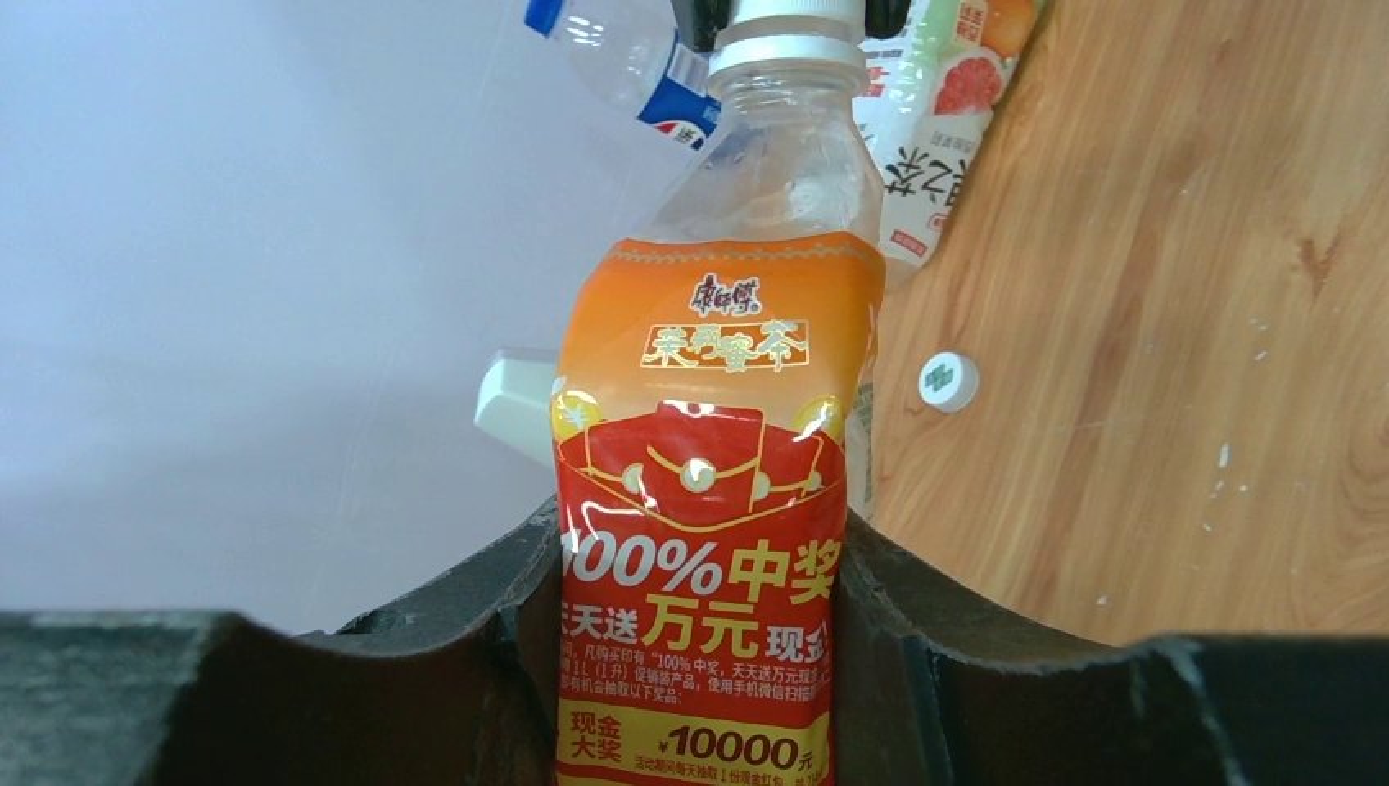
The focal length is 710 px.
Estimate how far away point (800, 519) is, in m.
0.093
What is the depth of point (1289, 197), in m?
0.259
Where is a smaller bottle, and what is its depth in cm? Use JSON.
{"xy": [644, 72], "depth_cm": 49.6}
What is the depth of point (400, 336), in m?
0.605
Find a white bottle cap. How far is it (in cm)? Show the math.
Pixel: (947, 383)
Endpoints: (920, 372), (976, 392)
Size in pixels = √((976 − 920)² + (392 − 372)²) = 59 px
True size ≈ 3.0 cm
Depth = focal length × true size ÷ size in pixels = 710 × 3.0 ÷ 59 = 36.1 cm
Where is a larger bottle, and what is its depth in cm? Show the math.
Pixel: (716, 356)
Endpoints: (558, 376), (851, 406)
Size in pixels = √((851 − 558)² + (406 − 376)²) = 295 px
True size ≈ 4.2 cm
Depth = focal length × true size ÷ size in pixels = 710 × 4.2 ÷ 295 = 10.1 cm
